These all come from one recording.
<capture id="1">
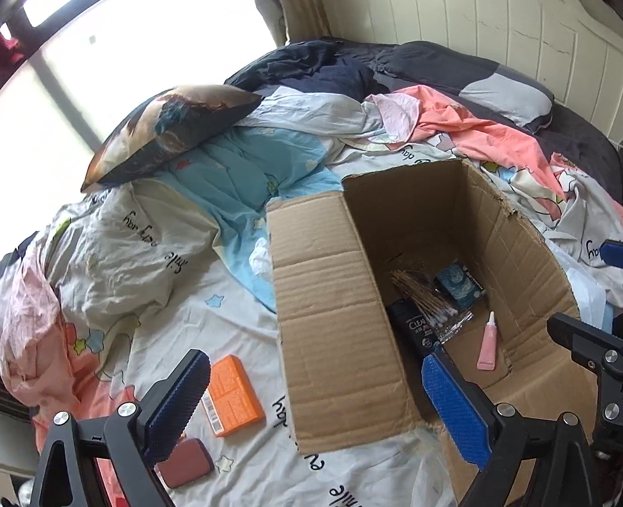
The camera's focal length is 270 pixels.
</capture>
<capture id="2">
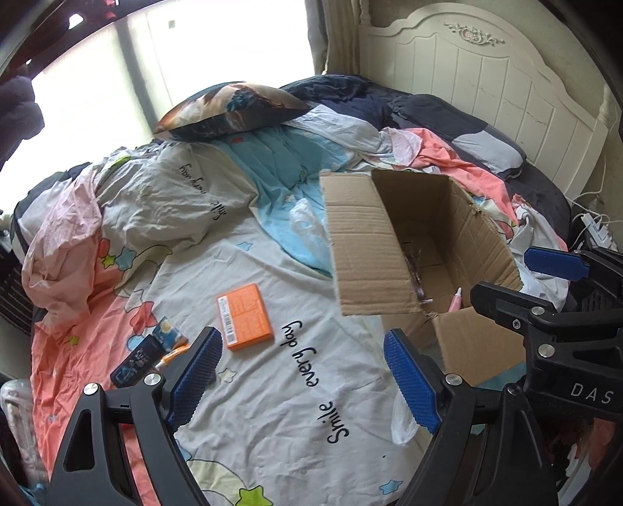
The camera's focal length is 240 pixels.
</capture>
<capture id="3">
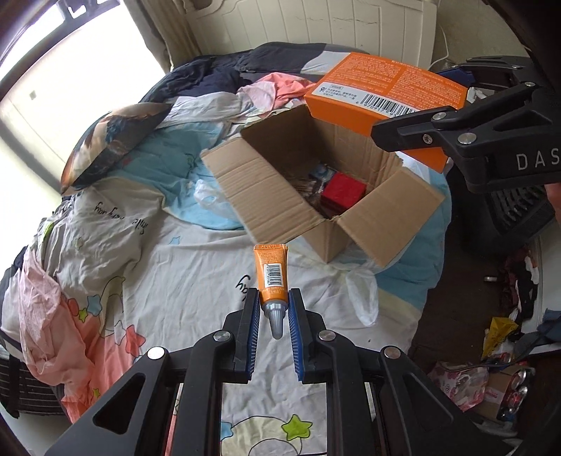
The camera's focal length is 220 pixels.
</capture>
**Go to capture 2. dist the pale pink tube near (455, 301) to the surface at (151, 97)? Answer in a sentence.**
Measured in 3D, the distance from the pale pink tube near (455, 301) to the surface at (151, 97) is 1.432 m.

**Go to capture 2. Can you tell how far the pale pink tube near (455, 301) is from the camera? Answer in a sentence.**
Measured from the camera, the pale pink tube near (455, 301) is 0.347 m away.

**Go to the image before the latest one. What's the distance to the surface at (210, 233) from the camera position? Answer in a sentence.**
The range from the camera to the surface at (210, 233) is 0.513 m.

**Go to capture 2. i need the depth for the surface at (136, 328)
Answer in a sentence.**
Along the camera's viewing axis, the surface at (136, 328) is 0.389 m out.

